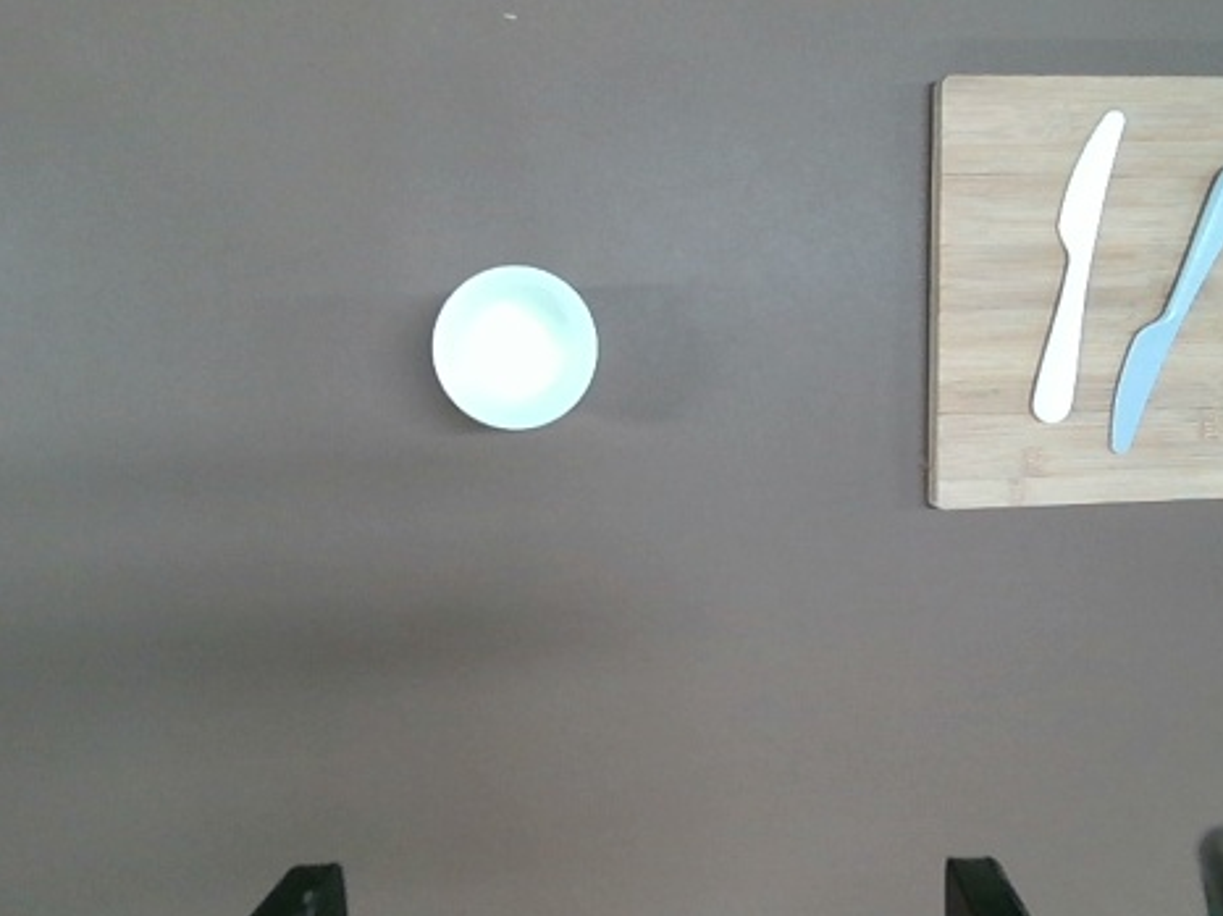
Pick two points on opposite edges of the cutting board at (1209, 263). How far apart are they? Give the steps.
Actual span ≈ 23.7 cm
Opposite edges: (1209, 80), (1209, 497)
Span in pixels = 497 - 80 = 417 px
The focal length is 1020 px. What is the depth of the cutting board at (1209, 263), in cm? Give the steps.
Depth = focal length * actual span / span in pixels = 1020 * 23.7 / 417 = 58.0 cm
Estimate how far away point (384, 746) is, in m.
0.585
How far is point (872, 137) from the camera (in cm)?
55.7
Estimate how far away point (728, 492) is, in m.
0.582
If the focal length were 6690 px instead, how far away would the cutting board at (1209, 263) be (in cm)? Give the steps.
Depth = focal length * actual span / span in pixels = 6690 * 23.7 / 417 = 380.2 cm
